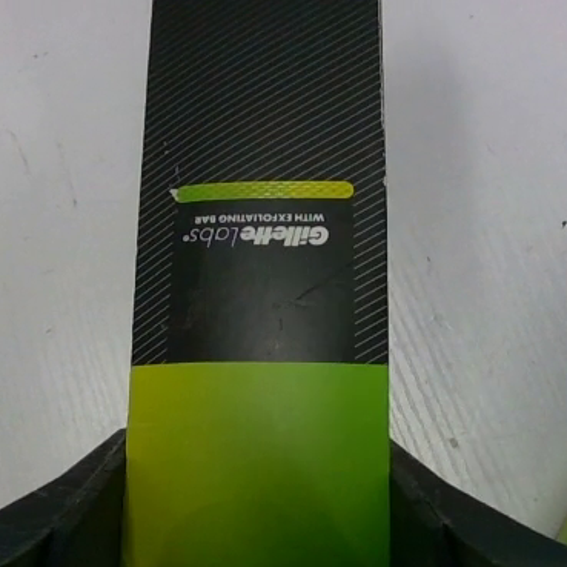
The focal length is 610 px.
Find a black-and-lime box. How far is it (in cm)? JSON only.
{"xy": [255, 490], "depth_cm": 11.6}
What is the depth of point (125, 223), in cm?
24.0
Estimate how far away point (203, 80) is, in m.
0.135
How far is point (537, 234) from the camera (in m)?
0.216
